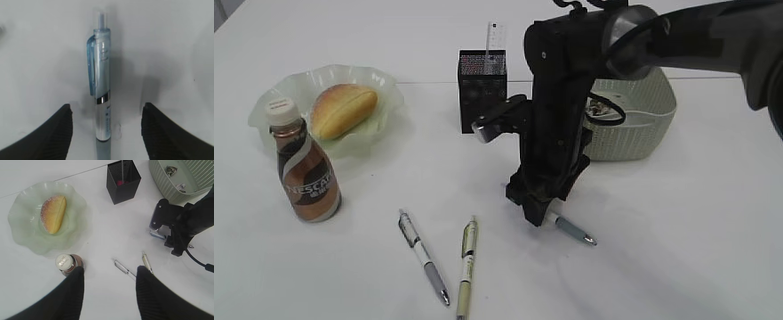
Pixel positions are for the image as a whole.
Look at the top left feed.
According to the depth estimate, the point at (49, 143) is 0.075 m from the camera.
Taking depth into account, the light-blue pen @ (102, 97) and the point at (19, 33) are 0.070 m apart.
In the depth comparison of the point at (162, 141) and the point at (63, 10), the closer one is the point at (162, 141).
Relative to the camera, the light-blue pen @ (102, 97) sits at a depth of 0.115 m.
